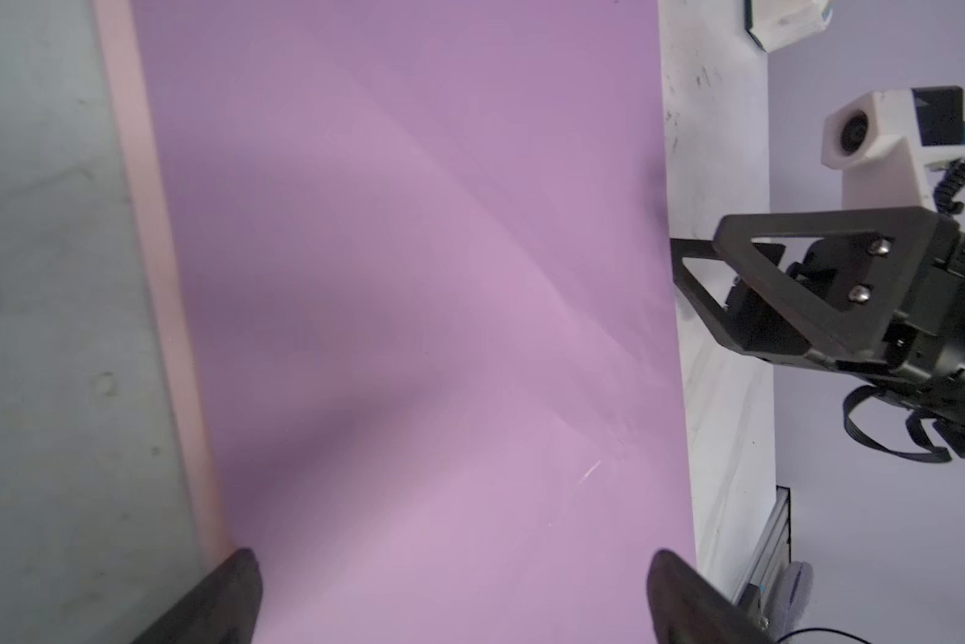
* **horizontal and vertical gripper correction for the flat lilac paper sheet @ [422, 265] (centimeters):** left by 1.0, then up by 4.8
* **depth to the flat lilac paper sheet @ [422, 265] (centimeters):** 13.3
